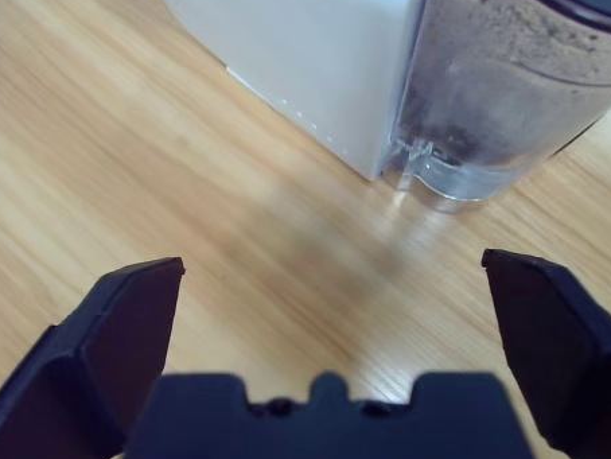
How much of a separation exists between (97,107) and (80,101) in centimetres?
1.4

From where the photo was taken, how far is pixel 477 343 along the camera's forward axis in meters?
0.234

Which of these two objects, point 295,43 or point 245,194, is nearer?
point 295,43

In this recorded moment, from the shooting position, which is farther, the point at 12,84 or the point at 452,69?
the point at 12,84

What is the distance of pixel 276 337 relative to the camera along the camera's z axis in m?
0.248

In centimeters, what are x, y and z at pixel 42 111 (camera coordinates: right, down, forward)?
(-18.4, -8.2, 30.1)

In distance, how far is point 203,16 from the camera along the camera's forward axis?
0.804 feet

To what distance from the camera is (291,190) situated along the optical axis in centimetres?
26.9

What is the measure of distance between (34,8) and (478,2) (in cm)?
33.9

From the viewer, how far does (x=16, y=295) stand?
27.1 centimetres

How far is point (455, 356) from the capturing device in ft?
0.768

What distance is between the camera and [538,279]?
0.096 metres

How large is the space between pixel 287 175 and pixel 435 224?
0.101 metres

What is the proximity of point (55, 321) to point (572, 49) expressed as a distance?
0.985 feet

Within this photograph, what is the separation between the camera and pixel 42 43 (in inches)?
12.32

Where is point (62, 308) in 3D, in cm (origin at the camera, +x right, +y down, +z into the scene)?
(-15.9, 5.2, 26.6)

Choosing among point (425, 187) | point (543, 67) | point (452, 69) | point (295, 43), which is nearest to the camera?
point (543, 67)

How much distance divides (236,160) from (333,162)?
6.5 centimetres

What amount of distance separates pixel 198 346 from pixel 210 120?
15.1 cm

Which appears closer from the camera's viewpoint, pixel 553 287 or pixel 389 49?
pixel 553 287

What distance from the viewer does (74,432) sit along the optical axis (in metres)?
0.079

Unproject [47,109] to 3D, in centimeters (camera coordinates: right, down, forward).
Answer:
(-18.0, -8.3, 30.1)

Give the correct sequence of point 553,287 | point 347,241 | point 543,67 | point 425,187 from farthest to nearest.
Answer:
point 347,241, point 425,187, point 543,67, point 553,287
